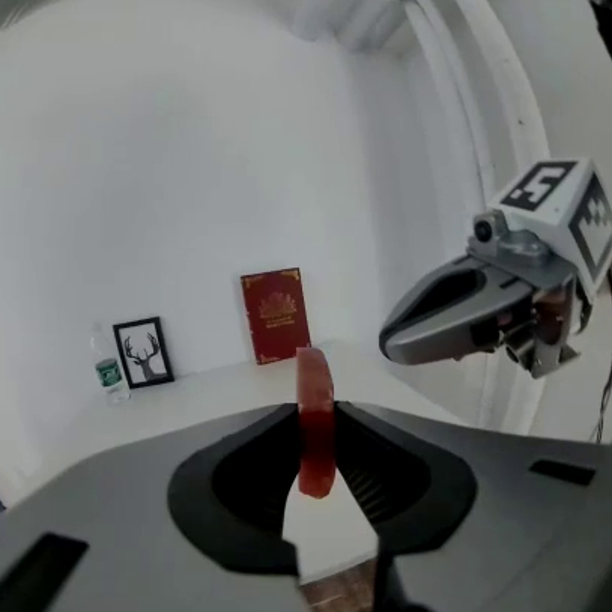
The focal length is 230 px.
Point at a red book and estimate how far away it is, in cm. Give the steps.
Position in the image: (272, 318)
Opposite edges: (248, 321), (305, 311)
Apparent size = √((305 − 248)² + (321 − 311)²) = 58 px
Actual size ≈ 17.3 cm
Distance from the camera = focal length × actual size ÷ apparent size = 230 × 17.3 ÷ 58 = 68.6 cm
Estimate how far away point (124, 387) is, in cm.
49.6
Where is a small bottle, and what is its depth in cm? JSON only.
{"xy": [109, 372], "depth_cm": 45.7}
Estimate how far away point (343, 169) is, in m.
0.734
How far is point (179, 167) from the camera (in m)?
0.581
